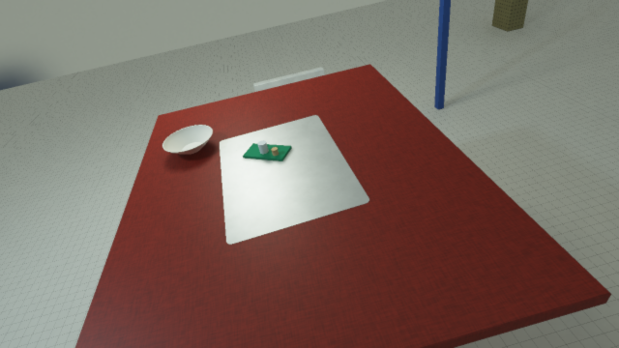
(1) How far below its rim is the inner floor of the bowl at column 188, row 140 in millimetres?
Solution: 38 mm
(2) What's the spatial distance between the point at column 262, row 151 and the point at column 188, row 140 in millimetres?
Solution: 304 mm
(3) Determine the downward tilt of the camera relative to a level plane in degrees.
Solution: 37°
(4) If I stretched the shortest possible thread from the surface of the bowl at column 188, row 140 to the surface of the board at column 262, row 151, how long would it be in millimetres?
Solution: 131 mm
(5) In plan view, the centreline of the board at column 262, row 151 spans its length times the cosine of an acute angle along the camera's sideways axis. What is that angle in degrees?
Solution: 21°
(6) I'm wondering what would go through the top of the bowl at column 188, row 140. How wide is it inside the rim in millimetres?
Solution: 154 mm
